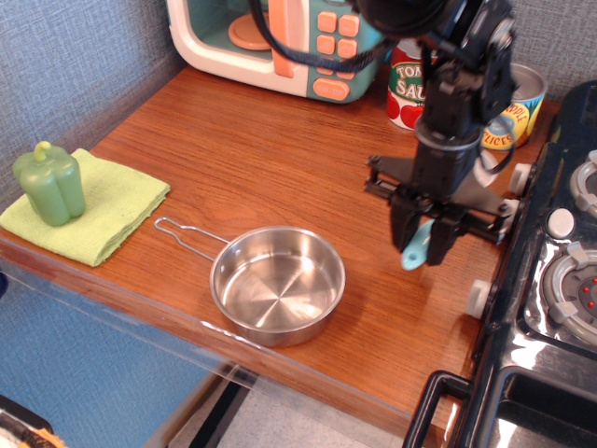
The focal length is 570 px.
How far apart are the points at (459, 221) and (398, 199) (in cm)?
4.3
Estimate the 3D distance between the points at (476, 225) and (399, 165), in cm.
6.5
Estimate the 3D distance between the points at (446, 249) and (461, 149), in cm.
8.5
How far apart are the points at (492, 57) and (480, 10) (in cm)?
3.4
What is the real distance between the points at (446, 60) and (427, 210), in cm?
10.2
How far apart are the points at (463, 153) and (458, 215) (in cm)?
4.9
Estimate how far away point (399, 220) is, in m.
0.40
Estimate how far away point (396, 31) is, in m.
0.24
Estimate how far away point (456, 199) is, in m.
0.37
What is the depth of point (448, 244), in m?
0.39
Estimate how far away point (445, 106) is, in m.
0.32
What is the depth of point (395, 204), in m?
0.39
